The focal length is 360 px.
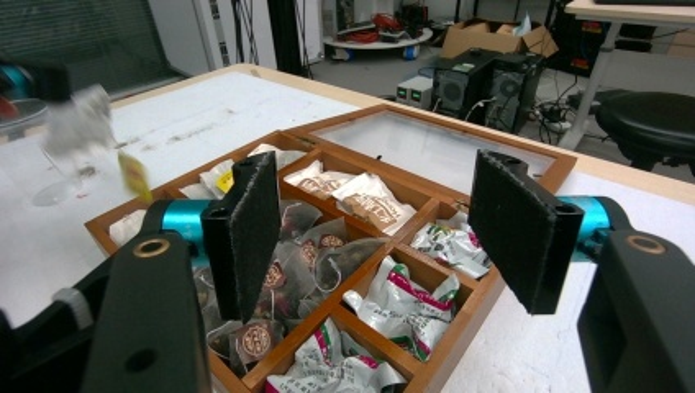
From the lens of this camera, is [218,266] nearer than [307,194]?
Yes

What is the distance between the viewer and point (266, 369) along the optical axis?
172 millimetres

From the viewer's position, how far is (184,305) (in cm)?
5.6

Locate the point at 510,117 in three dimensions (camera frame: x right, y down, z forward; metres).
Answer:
(0.748, -0.362, 1.629)

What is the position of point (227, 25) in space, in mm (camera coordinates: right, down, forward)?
(-655, -929, 1928)

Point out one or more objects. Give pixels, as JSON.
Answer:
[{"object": "tea bag", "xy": [81, 123]}]

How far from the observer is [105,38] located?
244.4 centimetres

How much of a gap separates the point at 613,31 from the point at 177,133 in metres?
1.587

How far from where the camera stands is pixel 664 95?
98.6 centimetres

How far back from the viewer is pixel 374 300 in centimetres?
21.9

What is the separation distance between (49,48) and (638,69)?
325.4cm

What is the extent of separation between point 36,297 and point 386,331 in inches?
10.99

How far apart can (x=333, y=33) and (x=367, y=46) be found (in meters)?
0.350

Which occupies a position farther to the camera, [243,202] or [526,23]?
[526,23]

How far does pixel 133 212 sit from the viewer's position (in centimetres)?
28.6

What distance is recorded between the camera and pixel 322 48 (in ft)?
8.456

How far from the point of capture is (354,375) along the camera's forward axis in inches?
6.81

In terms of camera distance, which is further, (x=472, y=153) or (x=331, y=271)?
(x=472, y=153)
